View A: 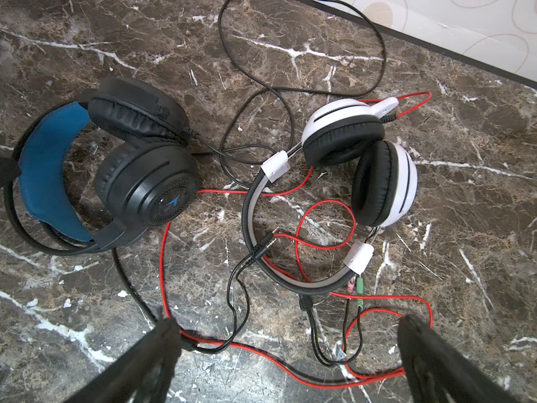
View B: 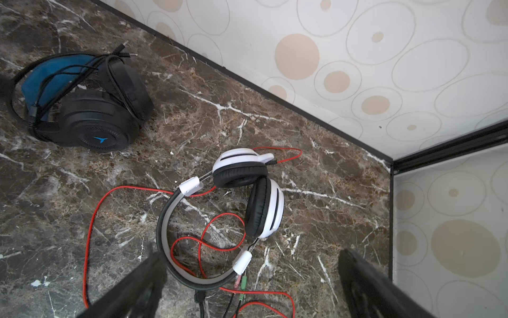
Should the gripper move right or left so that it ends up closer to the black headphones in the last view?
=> left
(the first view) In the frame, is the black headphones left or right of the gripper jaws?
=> left
